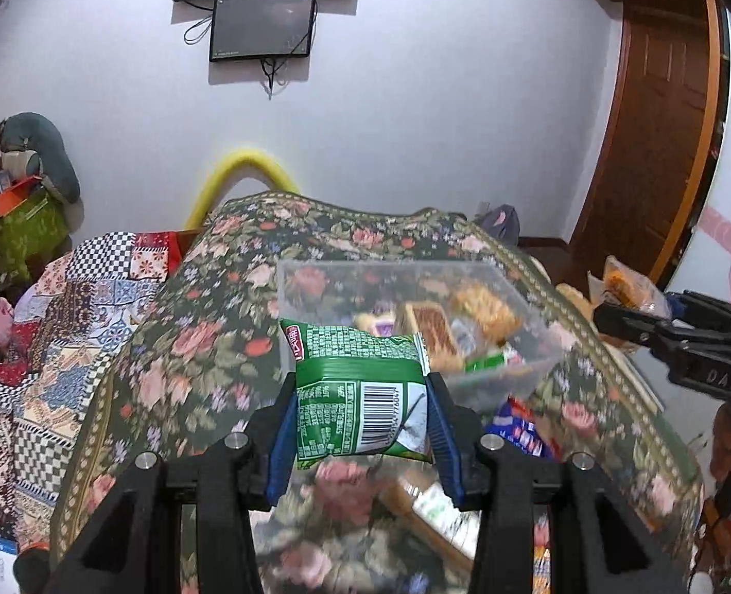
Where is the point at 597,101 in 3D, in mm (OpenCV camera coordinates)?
(1527, -1297, 1358)

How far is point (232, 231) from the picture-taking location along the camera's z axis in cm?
49.1

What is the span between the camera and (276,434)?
0.260ft

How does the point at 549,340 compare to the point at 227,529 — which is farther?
the point at 549,340

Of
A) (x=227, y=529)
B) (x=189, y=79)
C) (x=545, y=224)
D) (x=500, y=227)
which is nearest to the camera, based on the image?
(x=227, y=529)

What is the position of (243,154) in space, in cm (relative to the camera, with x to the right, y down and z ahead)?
(-52.2, -61.2, 118.5)

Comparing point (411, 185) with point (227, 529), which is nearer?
point (227, 529)

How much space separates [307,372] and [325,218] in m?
0.54

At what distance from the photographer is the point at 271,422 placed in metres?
0.08

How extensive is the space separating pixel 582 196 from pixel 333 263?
2.23 m

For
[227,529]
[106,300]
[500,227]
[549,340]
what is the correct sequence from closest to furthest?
[227,529] < [549,340] < [106,300] < [500,227]

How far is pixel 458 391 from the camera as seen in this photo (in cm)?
23.0

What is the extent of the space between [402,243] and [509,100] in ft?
4.45

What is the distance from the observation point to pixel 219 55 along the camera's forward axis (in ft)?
2.73

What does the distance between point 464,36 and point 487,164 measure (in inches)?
28.51

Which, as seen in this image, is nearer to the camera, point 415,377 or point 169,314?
point 415,377

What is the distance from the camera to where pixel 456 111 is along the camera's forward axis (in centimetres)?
130.4

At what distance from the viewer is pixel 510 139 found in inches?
57.34

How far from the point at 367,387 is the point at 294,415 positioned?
0.082 ft

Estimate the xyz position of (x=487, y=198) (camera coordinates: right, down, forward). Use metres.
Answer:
(0.703, -0.569, 1.676)

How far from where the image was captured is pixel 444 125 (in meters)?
1.34

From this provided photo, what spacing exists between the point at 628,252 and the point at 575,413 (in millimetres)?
1880

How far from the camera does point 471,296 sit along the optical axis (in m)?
0.34
